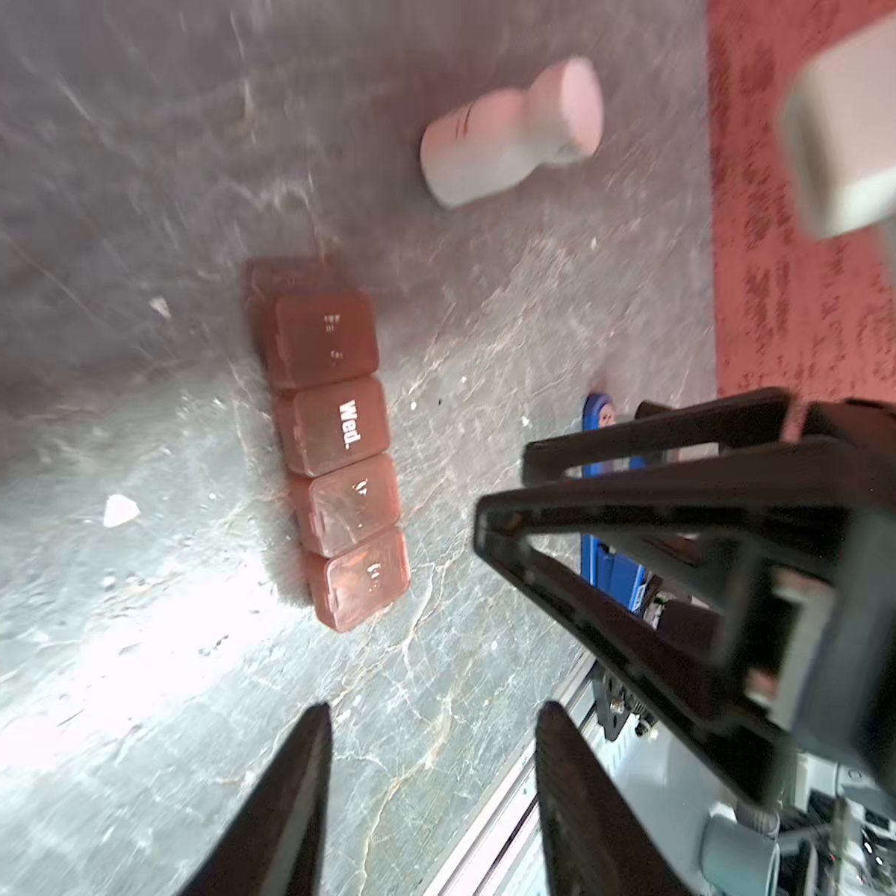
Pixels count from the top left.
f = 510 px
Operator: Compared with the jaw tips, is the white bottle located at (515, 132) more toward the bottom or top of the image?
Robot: top
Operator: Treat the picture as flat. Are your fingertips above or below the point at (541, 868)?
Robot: above
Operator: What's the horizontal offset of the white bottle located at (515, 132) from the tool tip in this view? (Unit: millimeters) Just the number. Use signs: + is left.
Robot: -35
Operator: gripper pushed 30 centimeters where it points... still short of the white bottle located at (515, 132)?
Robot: no
